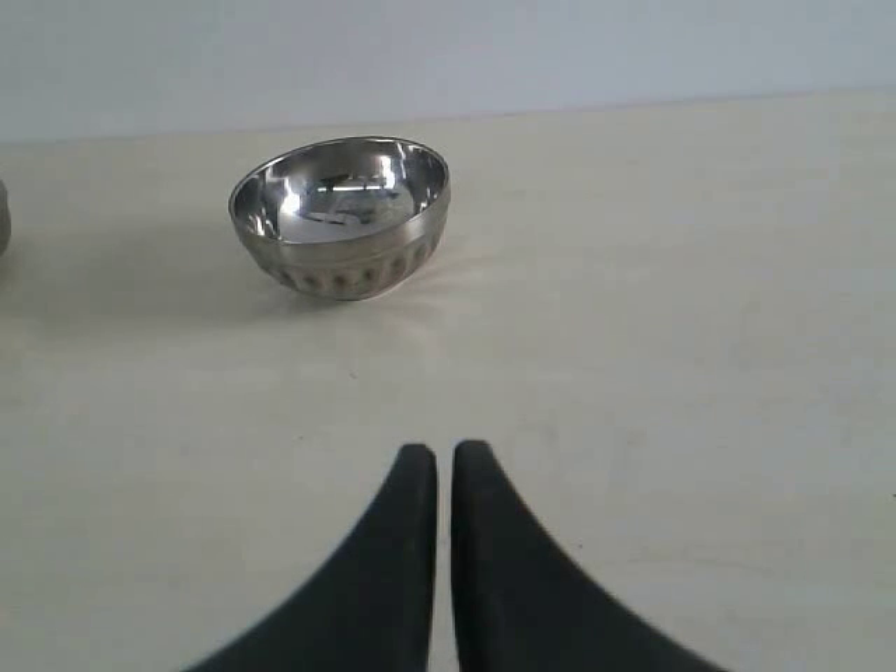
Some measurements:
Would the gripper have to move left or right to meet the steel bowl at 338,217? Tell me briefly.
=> Left!
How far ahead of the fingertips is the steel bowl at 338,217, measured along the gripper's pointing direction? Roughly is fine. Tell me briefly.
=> Estimated 368 mm.
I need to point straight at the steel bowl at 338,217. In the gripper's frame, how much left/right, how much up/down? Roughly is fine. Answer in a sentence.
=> Move the gripper 70 mm left and 36 mm down.
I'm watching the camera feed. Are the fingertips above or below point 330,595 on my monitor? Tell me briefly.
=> In the picture, the fingertips are above point 330,595.
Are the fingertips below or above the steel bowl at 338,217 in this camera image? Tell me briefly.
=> In the camera image, the fingertips are below the steel bowl at 338,217.
